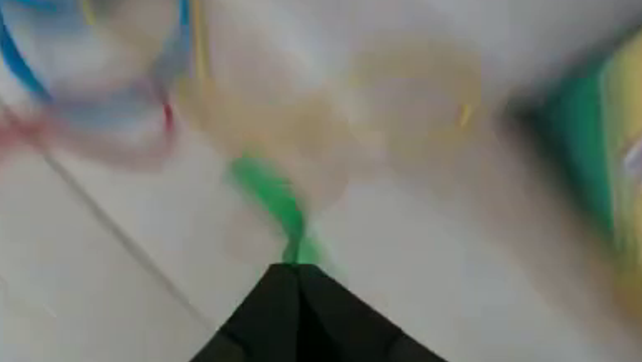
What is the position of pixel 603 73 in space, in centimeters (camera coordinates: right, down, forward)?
(7.7, -2.9, 16.2)

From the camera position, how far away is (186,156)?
18.0 cm

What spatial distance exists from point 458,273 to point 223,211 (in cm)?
8.1

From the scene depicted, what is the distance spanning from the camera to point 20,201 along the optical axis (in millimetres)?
176

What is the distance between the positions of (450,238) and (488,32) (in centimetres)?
6.8

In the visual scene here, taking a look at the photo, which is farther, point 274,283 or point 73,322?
point 73,322

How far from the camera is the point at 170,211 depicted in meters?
0.180

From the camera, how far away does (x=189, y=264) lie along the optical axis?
0.593ft

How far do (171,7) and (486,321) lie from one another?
149 millimetres

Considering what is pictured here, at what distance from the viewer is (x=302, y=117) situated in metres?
0.183

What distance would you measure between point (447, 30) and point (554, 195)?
0.211 ft

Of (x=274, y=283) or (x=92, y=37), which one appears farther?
(x=92, y=37)

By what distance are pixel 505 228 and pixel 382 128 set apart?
52 millimetres

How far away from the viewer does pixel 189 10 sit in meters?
0.179

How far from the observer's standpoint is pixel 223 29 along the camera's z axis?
180mm

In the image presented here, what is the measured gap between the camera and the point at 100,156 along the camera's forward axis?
0.178 metres

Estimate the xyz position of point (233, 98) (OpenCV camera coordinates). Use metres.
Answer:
(-0.030, -0.028, 0.181)

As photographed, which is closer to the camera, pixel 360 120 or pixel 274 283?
pixel 274 283

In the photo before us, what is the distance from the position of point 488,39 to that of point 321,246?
87 mm

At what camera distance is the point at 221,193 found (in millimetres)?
181

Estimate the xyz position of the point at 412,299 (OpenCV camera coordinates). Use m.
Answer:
(0.030, 0.040, 0.186)
